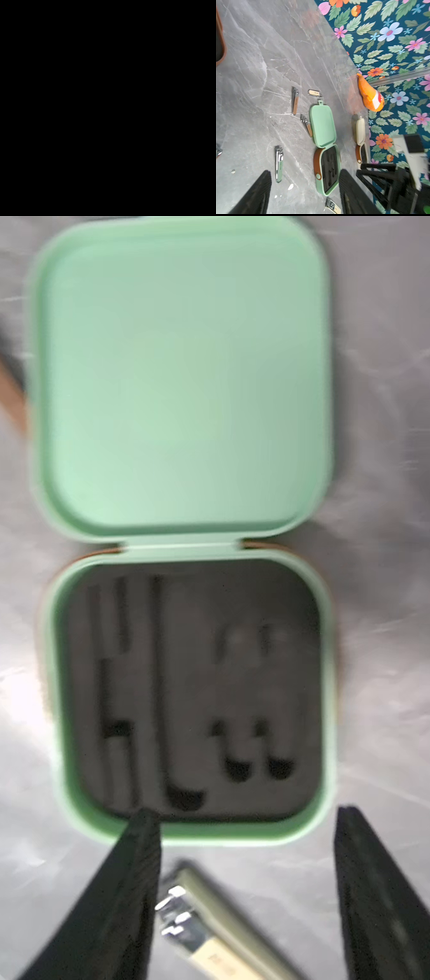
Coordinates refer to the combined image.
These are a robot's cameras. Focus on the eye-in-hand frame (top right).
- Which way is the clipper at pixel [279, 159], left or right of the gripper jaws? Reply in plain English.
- Left, that's it.
